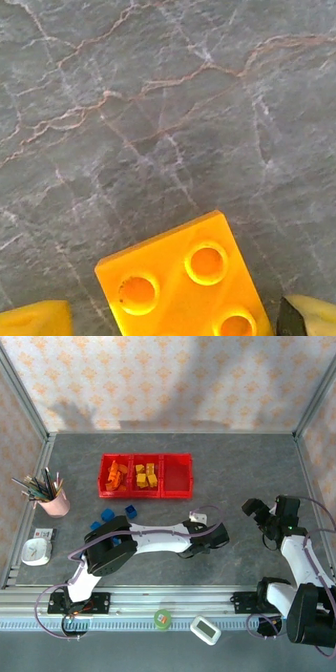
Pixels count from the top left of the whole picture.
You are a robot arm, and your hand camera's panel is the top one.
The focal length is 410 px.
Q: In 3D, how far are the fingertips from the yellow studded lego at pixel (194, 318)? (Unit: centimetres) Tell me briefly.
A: 0.7 centimetres in a straight line.
